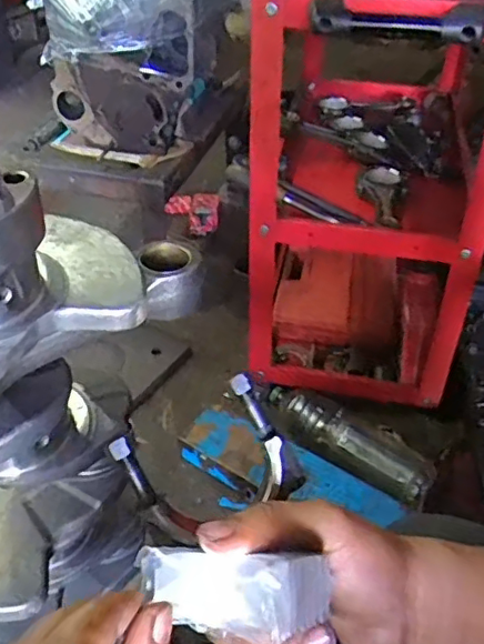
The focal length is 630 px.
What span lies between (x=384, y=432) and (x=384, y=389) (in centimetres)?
8.2

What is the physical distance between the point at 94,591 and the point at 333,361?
769 millimetres

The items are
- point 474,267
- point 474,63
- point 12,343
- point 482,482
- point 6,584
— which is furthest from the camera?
point 474,63

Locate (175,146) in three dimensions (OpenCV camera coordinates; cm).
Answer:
(-13.9, -37.1, 132.1)

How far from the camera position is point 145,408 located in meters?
1.124

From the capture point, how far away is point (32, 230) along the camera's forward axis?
29.6 cm

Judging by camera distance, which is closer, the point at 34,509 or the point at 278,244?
the point at 34,509

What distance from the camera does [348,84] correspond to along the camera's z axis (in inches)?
53.50

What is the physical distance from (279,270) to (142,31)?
0.492m

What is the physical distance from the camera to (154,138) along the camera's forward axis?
1.261m

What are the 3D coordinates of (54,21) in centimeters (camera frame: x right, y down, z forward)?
(-33.1, -53.2, 111.0)

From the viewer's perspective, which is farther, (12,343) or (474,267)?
(474,267)

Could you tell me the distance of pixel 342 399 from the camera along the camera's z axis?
44.30 inches

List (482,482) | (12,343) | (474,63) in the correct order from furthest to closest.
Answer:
(474,63)
(482,482)
(12,343)

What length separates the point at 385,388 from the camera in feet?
3.590

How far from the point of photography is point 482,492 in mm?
995

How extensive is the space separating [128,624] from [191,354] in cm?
101.8

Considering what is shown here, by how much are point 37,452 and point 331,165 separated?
33.75 inches

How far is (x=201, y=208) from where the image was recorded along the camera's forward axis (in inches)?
65.70

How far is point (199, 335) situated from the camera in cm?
132.2

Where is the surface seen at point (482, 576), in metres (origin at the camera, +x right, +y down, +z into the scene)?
(0.122, 0.130, 0.320)

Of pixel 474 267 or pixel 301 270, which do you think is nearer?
pixel 474 267

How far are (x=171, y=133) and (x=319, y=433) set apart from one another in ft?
2.166
